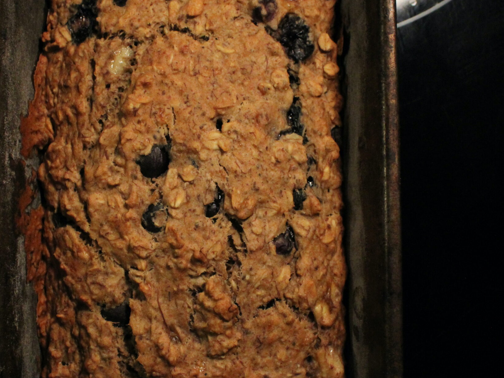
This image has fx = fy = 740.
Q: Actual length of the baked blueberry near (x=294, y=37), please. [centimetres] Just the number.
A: 1.8
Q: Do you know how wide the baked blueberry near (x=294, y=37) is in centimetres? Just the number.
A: 1.2
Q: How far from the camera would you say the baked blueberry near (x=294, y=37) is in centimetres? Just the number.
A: 27.9
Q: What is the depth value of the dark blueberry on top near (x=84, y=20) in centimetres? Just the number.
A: 27.8
